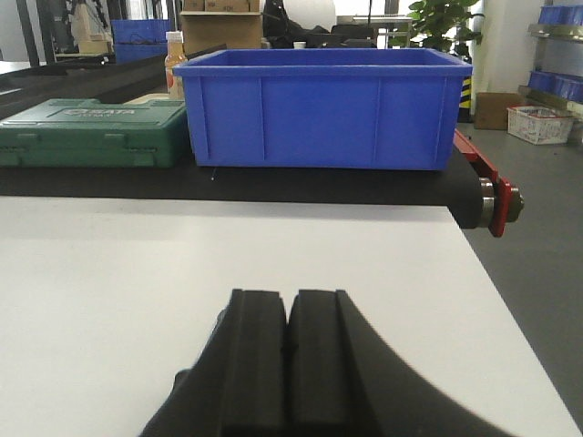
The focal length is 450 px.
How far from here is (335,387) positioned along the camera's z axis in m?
0.082

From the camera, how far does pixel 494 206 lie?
745 millimetres

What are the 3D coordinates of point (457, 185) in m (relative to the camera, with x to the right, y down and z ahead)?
(0.278, -0.030, 0.755)

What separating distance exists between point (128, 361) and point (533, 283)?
5.962 ft

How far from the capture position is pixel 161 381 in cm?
39.5

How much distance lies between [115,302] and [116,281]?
0.149ft

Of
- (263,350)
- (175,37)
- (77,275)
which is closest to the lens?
(263,350)

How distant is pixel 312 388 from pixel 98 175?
0.809 m

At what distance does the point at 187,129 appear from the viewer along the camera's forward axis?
35.09 inches

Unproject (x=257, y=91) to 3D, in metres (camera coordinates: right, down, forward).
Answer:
(-0.054, -0.184, 0.742)

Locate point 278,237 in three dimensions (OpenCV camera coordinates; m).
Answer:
(-0.018, 0.049, 0.649)

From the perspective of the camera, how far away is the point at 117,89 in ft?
4.493

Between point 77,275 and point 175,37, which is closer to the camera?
point 77,275

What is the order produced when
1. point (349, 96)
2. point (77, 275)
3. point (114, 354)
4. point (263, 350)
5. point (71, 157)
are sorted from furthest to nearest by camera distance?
point (71, 157) → point (349, 96) → point (77, 275) → point (114, 354) → point (263, 350)

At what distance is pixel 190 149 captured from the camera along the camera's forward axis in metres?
0.873

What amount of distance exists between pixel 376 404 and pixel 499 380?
384 mm

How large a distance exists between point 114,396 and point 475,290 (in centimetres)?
38.8

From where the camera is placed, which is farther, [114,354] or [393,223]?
[393,223]

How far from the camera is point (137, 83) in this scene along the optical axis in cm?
149.4

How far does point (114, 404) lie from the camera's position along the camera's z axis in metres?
0.371

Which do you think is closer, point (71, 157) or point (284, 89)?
point (284, 89)

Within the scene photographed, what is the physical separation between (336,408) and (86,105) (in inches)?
39.91

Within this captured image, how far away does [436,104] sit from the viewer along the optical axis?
28.35 inches
